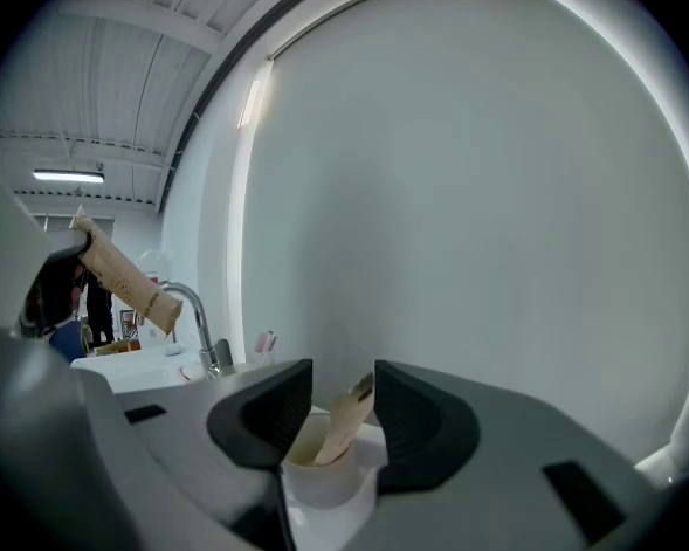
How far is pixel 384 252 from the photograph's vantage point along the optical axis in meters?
0.35

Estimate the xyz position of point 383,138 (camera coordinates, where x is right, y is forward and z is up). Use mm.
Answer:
(90, 345, 317)

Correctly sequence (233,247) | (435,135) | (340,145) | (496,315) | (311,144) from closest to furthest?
1. (496,315)
2. (435,135)
3. (340,145)
4. (311,144)
5. (233,247)

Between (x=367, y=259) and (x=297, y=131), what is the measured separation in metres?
0.52

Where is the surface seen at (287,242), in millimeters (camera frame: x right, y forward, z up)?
(-166, 496, 95)

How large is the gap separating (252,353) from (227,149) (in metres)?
0.86

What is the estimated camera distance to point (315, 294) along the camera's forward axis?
1.425ft

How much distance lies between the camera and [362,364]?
36.5cm

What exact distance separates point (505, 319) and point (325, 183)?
48.9 cm

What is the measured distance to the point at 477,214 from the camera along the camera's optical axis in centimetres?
25.9

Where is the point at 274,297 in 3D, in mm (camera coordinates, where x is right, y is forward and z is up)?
(-214, 519, -69)

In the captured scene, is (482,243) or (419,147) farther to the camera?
(419,147)

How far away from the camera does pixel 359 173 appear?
0.38m

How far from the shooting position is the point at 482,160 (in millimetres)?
245

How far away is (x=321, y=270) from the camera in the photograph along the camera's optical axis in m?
0.43

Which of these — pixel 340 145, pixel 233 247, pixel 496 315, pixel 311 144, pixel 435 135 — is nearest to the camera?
pixel 496 315

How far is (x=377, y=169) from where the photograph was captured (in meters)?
0.35

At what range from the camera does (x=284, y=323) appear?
0.49 metres

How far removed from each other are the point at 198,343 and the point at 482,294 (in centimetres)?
90.4

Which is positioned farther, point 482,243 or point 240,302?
point 240,302

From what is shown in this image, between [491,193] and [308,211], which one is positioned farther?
[308,211]

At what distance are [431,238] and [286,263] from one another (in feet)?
1.25

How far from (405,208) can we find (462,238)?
0.397 ft
